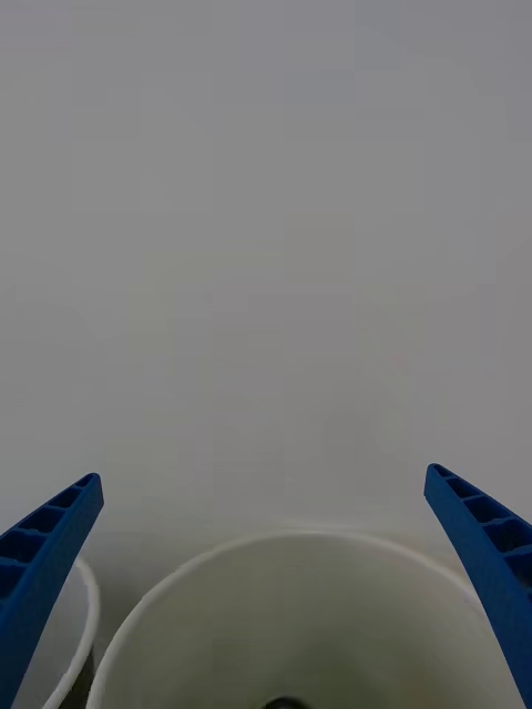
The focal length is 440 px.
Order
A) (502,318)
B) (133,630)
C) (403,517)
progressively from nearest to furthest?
(133,630) → (502,318) → (403,517)

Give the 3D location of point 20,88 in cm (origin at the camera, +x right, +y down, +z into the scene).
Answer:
(-15.5, -17.0, 27.4)

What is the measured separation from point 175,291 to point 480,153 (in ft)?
0.660

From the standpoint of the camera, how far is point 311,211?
268 mm

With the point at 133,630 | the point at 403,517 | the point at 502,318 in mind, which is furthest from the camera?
the point at 403,517

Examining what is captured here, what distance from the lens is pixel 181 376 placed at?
291 mm

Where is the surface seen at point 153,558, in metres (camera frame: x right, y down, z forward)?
(-0.080, 0.147, 0.312)

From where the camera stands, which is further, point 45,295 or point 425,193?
point 45,295

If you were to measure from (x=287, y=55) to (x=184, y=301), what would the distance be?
16.1cm

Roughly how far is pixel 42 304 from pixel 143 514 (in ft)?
0.535

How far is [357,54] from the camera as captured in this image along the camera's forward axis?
9.90 inches

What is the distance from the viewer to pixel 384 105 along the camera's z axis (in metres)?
0.254

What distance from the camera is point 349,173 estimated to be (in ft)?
0.859

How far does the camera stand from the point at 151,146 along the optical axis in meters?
0.275

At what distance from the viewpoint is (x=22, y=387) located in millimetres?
304

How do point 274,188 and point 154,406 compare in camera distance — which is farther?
point 154,406

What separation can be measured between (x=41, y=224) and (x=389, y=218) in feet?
0.740

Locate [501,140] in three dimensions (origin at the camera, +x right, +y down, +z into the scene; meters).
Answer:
(0.136, -0.124, 0.248)

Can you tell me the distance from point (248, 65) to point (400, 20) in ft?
0.296

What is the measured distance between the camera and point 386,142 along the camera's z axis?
25.6 cm

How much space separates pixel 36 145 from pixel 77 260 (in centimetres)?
7.7

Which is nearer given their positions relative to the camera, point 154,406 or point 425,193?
point 425,193

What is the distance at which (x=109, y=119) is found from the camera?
0.274m
